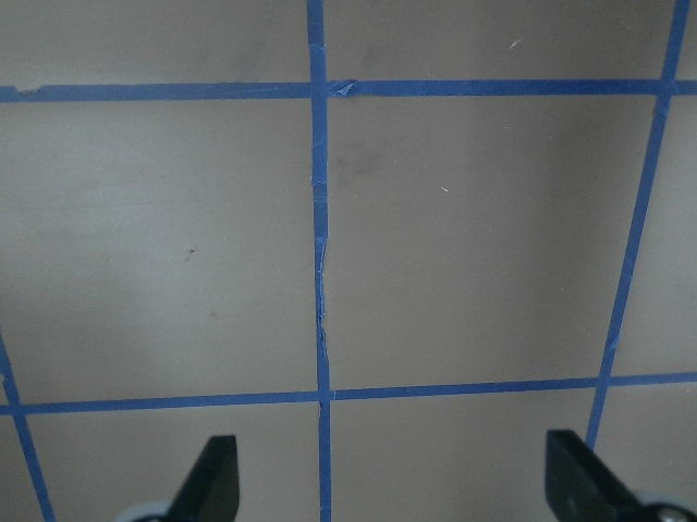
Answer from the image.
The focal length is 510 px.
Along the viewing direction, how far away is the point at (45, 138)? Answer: About 12.8 in
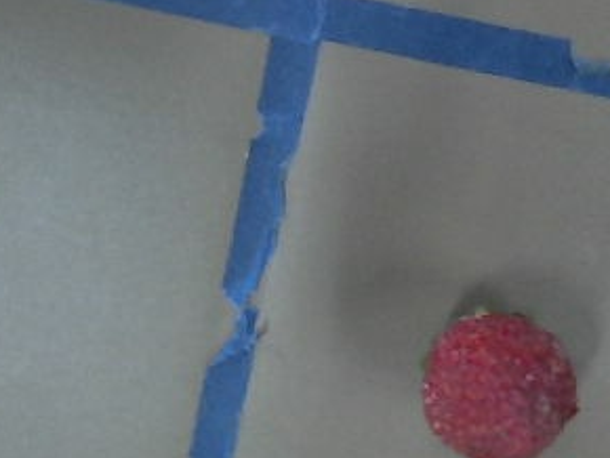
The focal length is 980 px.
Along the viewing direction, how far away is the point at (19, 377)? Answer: About 8.5 in
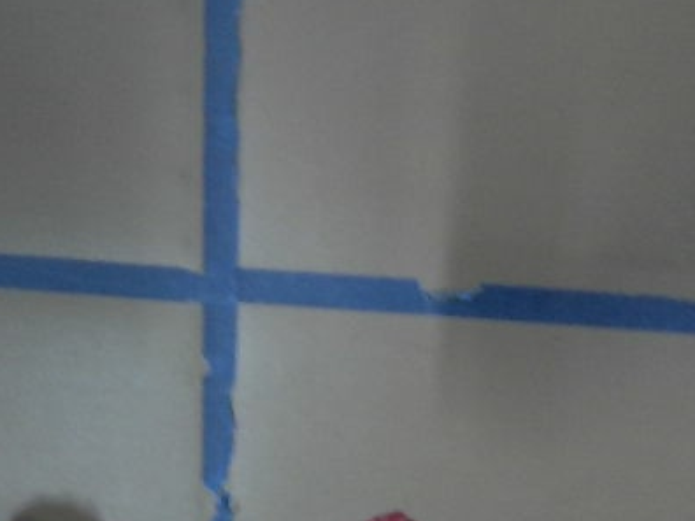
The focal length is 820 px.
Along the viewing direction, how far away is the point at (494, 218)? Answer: About 8.5 in
